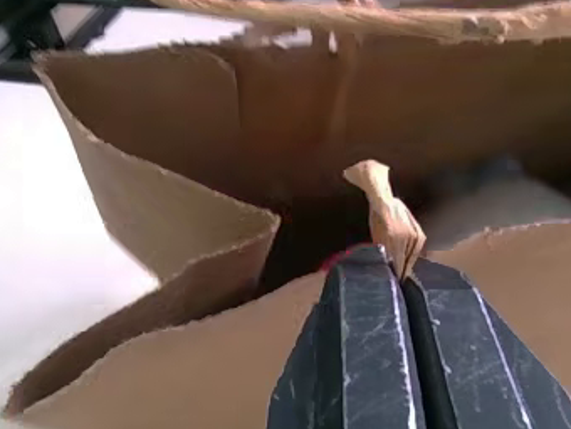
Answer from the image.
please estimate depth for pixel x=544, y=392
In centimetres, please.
approx. 6.4 cm
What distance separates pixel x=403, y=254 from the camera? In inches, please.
approx. 3.4 in
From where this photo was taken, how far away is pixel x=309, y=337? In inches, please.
approx. 2.9 in
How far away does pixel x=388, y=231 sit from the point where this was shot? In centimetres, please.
approx. 8.9 cm
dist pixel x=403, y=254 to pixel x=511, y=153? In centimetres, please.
approx. 16.9 cm
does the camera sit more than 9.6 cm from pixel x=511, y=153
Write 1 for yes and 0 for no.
1
